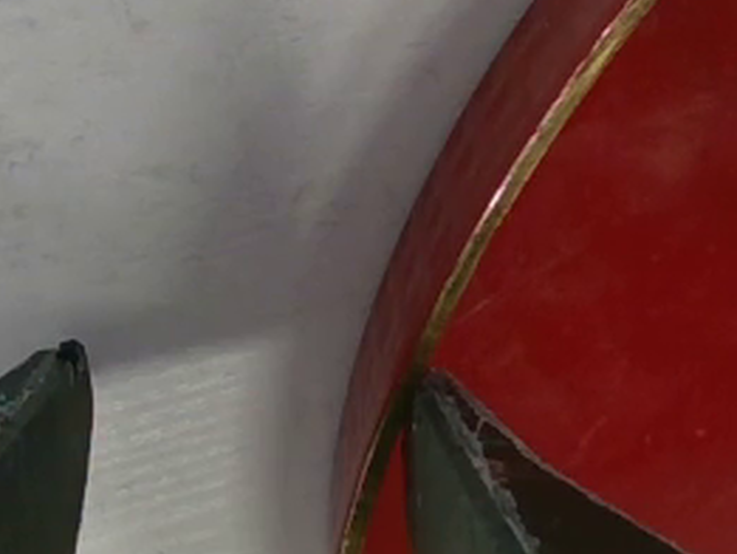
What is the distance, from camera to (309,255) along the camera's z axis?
156 millimetres

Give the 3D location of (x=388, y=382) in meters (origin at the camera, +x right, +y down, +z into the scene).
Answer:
(0.002, 0.012, 0.144)

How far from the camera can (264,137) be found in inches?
5.69

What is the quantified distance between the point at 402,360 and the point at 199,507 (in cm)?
4.8

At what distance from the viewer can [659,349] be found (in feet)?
0.59

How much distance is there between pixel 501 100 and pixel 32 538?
0.07 metres

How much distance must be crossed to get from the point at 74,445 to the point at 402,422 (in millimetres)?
38

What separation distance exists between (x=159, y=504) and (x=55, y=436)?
0.153 ft

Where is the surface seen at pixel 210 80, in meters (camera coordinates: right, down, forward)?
(-0.018, -0.022, 0.138)

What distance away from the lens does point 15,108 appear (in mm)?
132

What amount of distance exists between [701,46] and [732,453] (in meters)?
0.07

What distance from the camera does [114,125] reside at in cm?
13.7

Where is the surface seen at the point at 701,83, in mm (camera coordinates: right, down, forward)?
(42, -25, 157)

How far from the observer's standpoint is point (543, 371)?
175 millimetres

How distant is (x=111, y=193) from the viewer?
14.2 centimetres

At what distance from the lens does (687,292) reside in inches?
6.96

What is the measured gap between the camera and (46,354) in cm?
14.2
